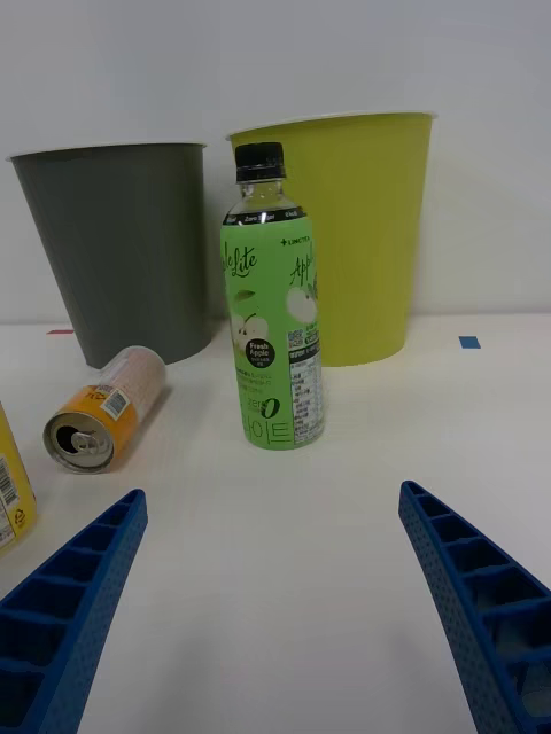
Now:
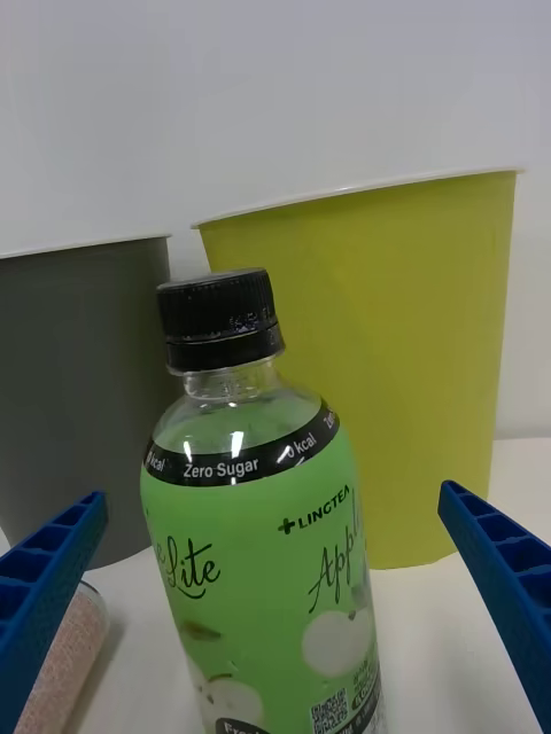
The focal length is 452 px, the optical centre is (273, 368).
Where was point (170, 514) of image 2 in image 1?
[237, 237]
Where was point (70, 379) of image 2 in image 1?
[143, 233]
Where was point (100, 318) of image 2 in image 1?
[163, 194]
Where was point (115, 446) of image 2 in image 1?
[166, 284]
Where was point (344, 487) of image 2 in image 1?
[307, 236]
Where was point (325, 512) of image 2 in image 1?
[299, 241]
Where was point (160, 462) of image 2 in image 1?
[233, 219]
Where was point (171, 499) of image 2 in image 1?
[238, 231]
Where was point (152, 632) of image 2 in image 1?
[190, 390]
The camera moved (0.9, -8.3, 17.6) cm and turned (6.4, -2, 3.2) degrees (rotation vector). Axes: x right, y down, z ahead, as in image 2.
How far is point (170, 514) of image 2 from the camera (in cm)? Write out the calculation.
In image 1: (237, 237)
Lens distortion: small
Corrected for the turn = (237, 237) rotated by (-6.4, 2, -3.2) degrees = (248, 292)
Shift in y = 292 - 514 = -222 px
Pixels from centre = 292 - 368 = -76 px
Depth = (focal length * move down - pixels from centre * move ahead) / shift = (452 * (-8.3) - (-76) * 17.6) / (-222) = (-3751.6 - (-1337.6)) / (-222) = -2414 / (-222) = 10.9 cm
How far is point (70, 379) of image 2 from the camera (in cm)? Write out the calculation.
In image 1: (143, 233)
Lens distortion: small
Corrected for the turn = (143, 233) rotated by (-6.4, 2, -3.2) degrees = (157, 294)
Shift in x = 157 - 70 = 87 px
Pixels from centre = 157 - 273 = -116 px
Depth = (focal length * move right - pixels from centre * move ahead) / shift = (452 * 0.9 - (-116) * 17.6) / 87 = (406.8 - (-2041.6)) / 87 = 2448.4 / 87 = 28.1 cm
